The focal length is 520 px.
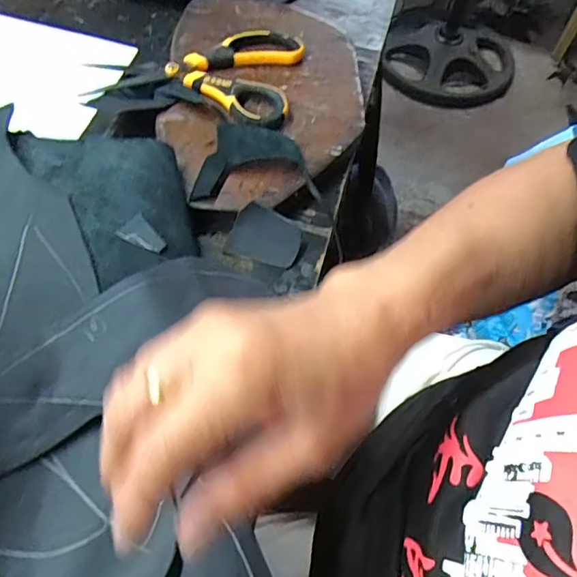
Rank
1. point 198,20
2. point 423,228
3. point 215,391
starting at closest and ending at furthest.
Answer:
point 215,391, point 423,228, point 198,20

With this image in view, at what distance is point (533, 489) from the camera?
0.207 meters

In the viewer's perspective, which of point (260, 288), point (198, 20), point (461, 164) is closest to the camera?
point (260, 288)

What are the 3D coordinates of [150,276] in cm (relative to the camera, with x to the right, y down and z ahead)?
(-8.6, -0.7, 32.1)

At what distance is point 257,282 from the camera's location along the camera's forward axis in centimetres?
37.2

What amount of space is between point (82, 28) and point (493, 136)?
4.434 ft

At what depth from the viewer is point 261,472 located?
0.195m

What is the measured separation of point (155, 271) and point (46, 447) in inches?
4.63

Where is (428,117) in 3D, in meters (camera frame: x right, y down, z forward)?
(0.427, -0.521, 1.573)

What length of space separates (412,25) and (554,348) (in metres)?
1.730

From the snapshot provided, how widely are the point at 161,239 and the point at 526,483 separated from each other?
9.88 inches

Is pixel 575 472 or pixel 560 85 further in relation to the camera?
pixel 560 85

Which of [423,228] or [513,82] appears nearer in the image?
[423,228]

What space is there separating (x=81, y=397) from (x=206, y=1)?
419 millimetres

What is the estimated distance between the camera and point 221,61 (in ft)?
1.521

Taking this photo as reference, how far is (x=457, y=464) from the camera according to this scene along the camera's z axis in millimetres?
261

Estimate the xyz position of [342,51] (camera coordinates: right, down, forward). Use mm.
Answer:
(52, -229, 498)

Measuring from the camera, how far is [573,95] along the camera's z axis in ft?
5.131

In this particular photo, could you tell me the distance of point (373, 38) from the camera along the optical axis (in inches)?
21.20

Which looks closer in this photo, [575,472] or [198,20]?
[575,472]

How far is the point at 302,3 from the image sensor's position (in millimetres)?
547

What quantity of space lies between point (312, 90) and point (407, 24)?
1449mm

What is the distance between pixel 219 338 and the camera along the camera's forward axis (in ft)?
0.633
